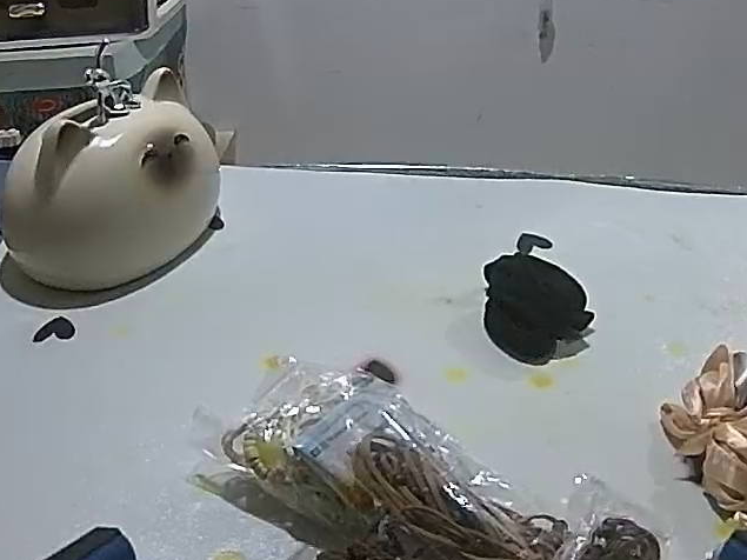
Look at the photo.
> Would the cream cat-shaped ceramic pot at (112, 205) overhang the gripper less than the black scrunchie at (535, 308) does?
no
> Moving the peach satin scrunchie at (729, 434) away from the photo's centre by pulling: which side is the puller on, left or right?
right
> Passing an item from the spot of the peach satin scrunchie at (729, 434) to the spot of the black scrunchie at (535, 308), which image direction does it move: right or left?
left
> Which is nearer to bumping into the bottom border of the picture: the peach satin scrunchie at (729, 434) or the black scrunchie at (535, 308)?
the peach satin scrunchie
> Would a photo of the cream cat-shaped ceramic pot at (112, 205) taken from the same distance as one of the black scrunchie at (535, 308) show it smaller?
no
